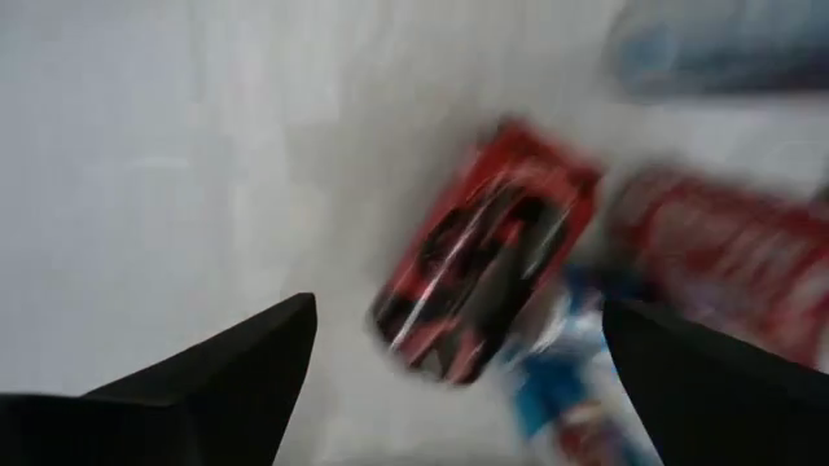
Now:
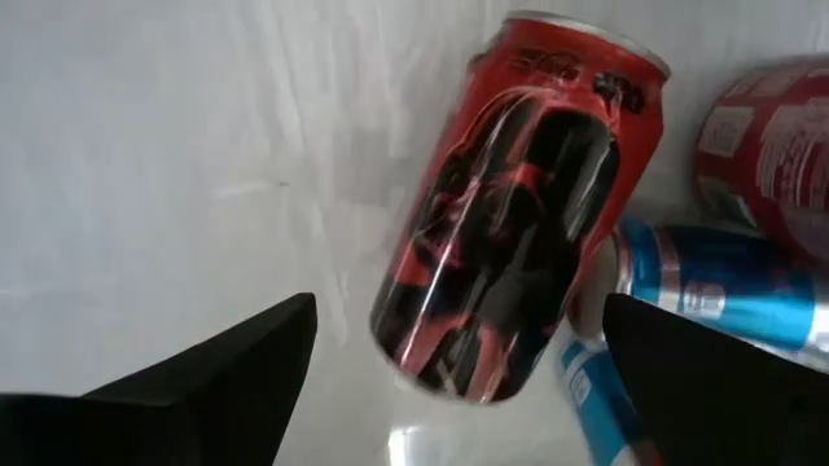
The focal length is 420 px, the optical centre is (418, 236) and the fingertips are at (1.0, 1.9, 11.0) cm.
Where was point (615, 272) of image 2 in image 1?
[548, 305]
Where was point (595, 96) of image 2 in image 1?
[561, 184]
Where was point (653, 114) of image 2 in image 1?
[591, 201]
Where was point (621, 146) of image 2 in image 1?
[571, 219]
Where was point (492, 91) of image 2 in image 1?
[494, 169]
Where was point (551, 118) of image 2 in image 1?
[532, 194]
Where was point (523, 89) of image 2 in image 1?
[516, 173]
